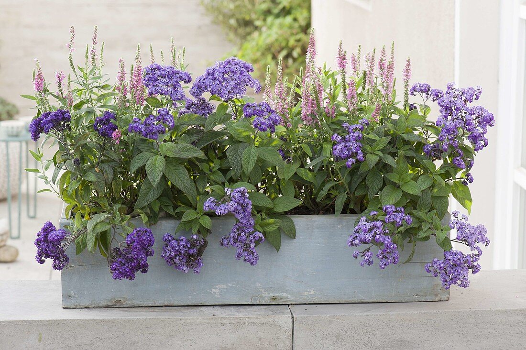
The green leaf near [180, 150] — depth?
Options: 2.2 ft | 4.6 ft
4.6 ft
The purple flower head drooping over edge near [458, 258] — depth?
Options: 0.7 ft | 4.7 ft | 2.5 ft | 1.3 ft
4.7 ft
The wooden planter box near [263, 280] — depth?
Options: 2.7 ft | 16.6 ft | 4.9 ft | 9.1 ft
4.9 ft
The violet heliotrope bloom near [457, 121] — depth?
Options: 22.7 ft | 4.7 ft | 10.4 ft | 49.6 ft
4.7 ft
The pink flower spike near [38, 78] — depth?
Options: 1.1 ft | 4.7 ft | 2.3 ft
4.7 ft
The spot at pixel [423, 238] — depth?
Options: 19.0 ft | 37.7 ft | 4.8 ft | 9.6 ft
4.8 ft
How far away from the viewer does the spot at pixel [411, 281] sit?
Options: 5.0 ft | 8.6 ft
5.0 ft
